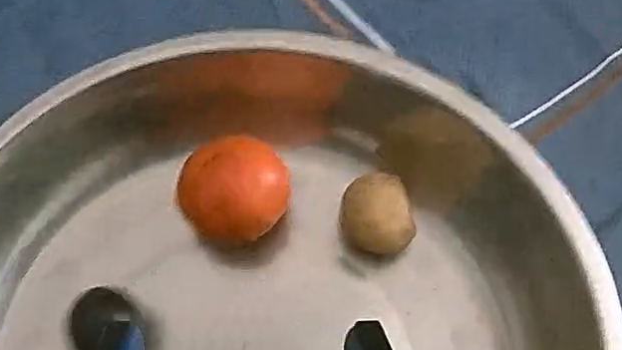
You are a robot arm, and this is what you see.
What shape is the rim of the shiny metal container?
Curved, like a circle
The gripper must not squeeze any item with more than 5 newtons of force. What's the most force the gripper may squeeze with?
5 newtons
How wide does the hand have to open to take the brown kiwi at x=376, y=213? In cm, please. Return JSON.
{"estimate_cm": 2.4}
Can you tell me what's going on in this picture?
A shiny metal bowl on a blue surface with white and brown lines holds a round orange-red item and a smaller brown one, with dark gripper tips at the bottom edge.
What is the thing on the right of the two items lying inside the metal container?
A small brown roundish item, like a kiwi or potato
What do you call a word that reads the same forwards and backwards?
It is called a palindrome.
